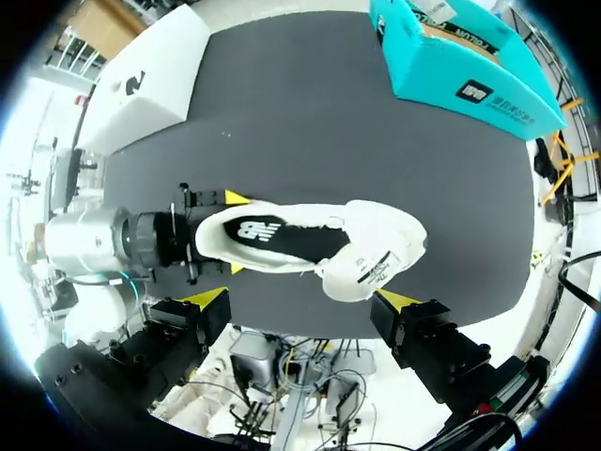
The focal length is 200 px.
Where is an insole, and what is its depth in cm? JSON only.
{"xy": [314, 244], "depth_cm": 26.0}
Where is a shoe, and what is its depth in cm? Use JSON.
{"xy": [274, 244], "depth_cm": 26.8}
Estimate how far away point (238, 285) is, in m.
0.319
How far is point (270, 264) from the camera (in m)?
0.256
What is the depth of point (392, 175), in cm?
27.1
